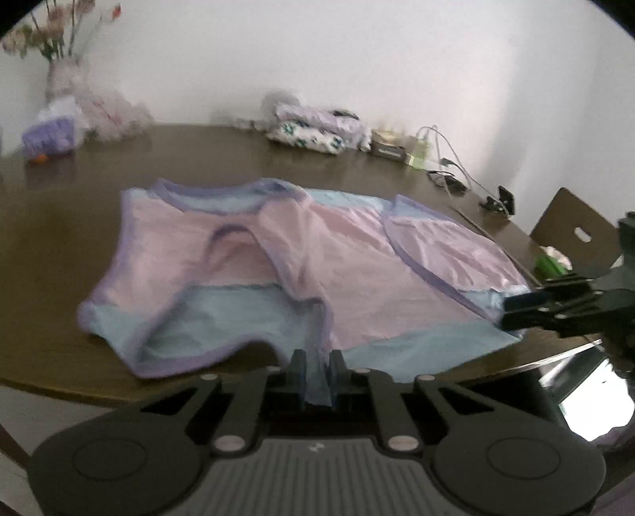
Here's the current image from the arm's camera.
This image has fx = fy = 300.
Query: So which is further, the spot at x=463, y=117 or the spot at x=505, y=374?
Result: the spot at x=463, y=117
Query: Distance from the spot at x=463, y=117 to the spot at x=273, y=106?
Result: 0.652 metres
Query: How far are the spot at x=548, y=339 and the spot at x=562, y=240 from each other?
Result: 0.840 metres
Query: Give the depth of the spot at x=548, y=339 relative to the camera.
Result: 0.296 metres
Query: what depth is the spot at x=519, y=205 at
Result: 1.115 metres
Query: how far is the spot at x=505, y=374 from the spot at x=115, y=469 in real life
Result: 0.300 metres
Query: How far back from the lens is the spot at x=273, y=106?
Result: 0.734 metres
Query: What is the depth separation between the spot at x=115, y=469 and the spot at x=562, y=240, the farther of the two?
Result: 0.780 metres
